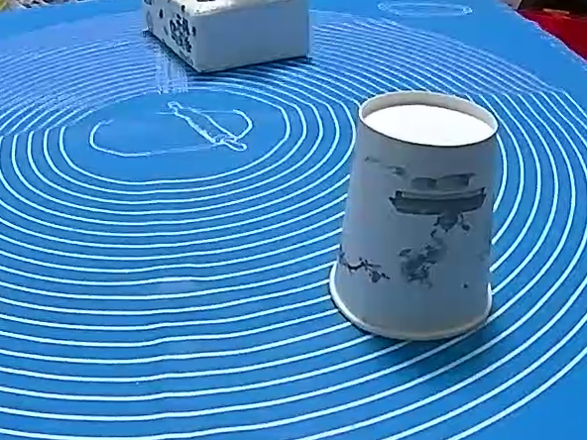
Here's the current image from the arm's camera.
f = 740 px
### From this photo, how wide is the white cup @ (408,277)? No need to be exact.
0.06 m

